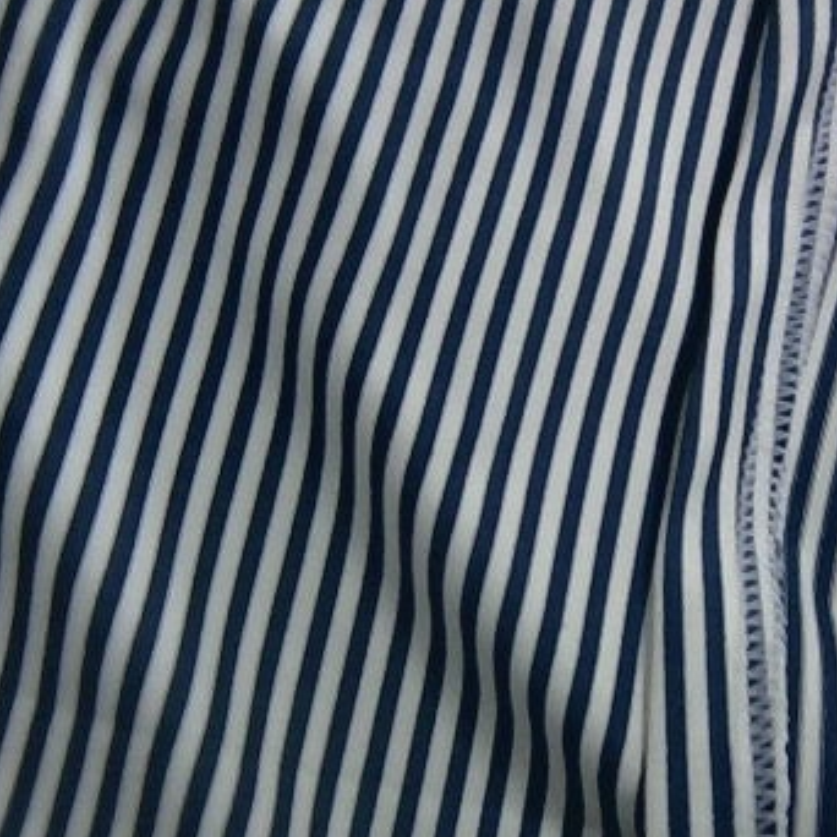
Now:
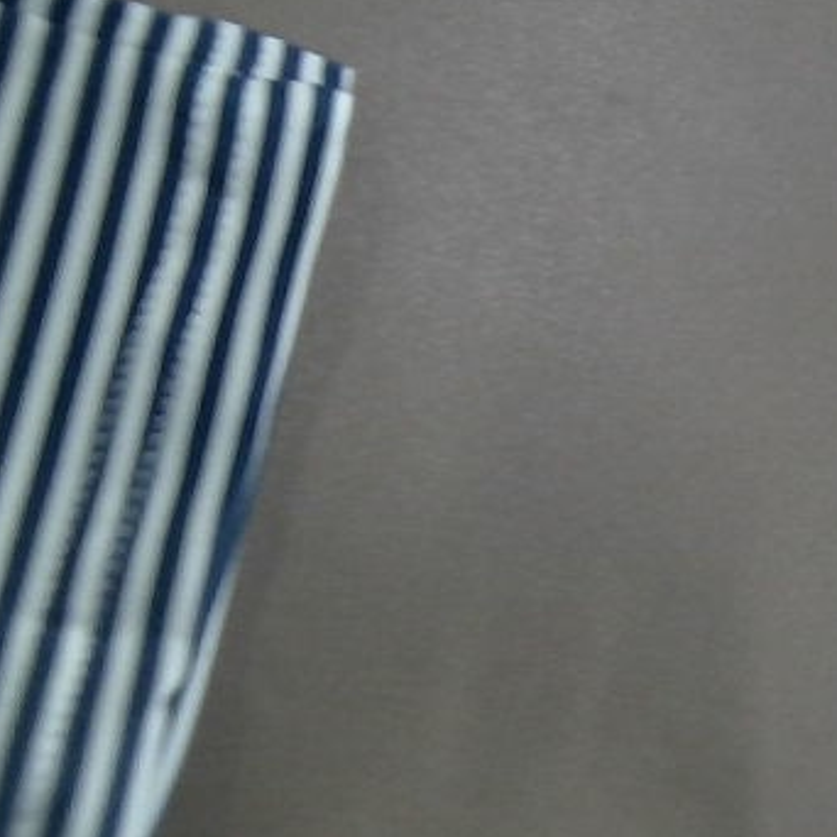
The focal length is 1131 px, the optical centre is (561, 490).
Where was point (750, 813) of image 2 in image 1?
out of view
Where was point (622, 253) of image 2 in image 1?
out of view
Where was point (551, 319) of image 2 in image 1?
out of view
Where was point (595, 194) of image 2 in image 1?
out of view
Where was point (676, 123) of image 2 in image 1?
out of view
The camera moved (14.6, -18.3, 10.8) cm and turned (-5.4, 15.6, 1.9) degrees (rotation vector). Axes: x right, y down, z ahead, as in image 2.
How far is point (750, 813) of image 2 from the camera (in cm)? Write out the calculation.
In image 1: out of view, so can't triangulate
Depth ≈ 19.5 cm
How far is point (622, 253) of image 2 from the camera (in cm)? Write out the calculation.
In image 1: out of view, so can't triangulate
Depth ≈ 19.6 cm
